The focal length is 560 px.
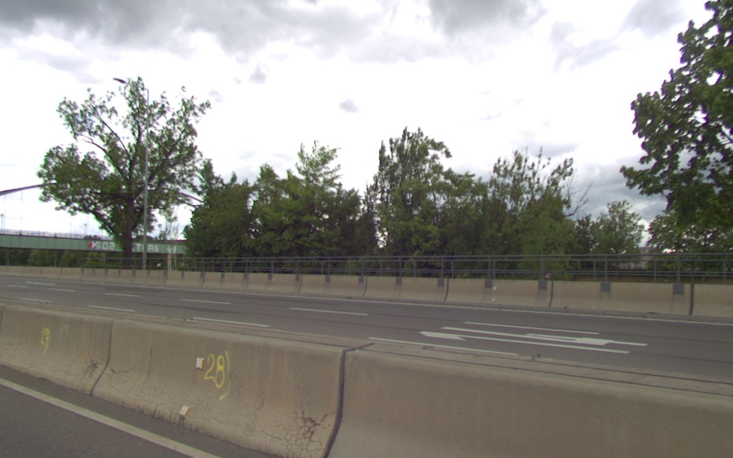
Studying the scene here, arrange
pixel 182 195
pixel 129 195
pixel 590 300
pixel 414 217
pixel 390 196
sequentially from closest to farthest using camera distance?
pixel 590 300, pixel 414 217, pixel 390 196, pixel 129 195, pixel 182 195

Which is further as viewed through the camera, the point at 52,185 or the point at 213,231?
the point at 52,185

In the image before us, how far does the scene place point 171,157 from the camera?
5051 cm

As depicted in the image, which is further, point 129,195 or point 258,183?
point 129,195

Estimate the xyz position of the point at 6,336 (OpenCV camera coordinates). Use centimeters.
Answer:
(-531, 155, 812)

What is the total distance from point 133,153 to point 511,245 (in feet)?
117

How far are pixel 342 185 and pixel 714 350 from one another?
23052mm

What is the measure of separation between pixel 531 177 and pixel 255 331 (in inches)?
807

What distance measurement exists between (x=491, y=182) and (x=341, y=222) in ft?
26.3

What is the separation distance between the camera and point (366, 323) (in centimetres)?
1292

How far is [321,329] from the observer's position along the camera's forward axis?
467 inches

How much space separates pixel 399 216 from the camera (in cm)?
2402

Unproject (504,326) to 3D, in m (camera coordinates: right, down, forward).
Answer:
(3.00, 2.07, 12.04)

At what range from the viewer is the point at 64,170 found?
4318 cm

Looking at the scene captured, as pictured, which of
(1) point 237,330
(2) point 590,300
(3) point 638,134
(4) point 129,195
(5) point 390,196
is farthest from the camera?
(4) point 129,195

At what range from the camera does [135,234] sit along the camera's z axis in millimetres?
49236

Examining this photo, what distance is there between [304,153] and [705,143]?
61.1 ft

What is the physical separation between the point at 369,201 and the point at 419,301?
10.9 meters

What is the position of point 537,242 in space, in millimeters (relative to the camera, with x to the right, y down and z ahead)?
(6402, 523, 20852)

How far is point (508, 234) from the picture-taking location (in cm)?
2681

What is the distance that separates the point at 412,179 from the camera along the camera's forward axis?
28746 millimetres

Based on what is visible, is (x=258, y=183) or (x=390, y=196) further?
(x=258, y=183)

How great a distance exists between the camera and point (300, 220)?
93.9 feet
